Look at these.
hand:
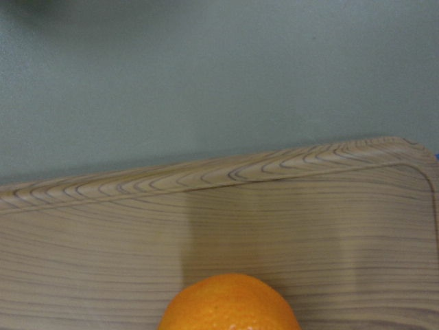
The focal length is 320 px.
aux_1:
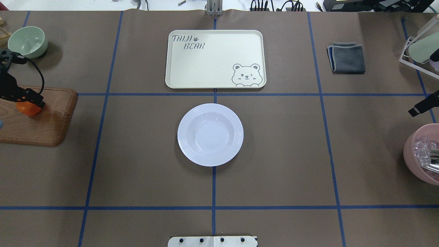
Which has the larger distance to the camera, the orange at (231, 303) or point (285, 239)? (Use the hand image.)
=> point (285, 239)
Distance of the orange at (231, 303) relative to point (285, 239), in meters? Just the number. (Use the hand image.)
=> 0.052
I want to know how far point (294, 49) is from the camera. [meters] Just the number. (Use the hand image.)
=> 0.181
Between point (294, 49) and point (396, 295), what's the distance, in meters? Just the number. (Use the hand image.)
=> 0.144
